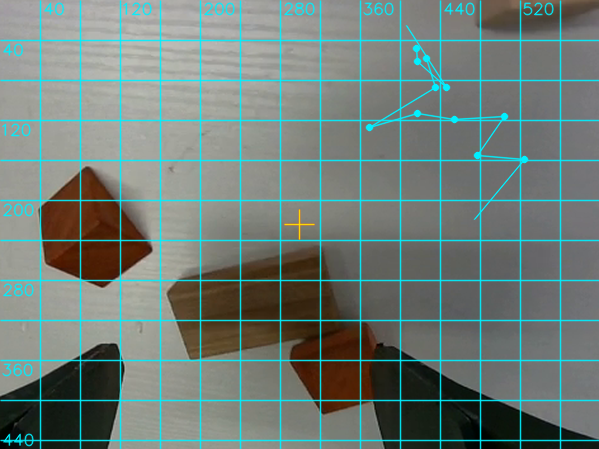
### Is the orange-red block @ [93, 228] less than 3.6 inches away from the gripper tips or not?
Yes

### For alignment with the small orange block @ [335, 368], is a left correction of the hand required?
No

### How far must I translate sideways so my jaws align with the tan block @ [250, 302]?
It's 0.1 inches right.

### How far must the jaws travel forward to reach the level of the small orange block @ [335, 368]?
Close to 0.6 inches.

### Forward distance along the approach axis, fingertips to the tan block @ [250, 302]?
1.3 inches more.

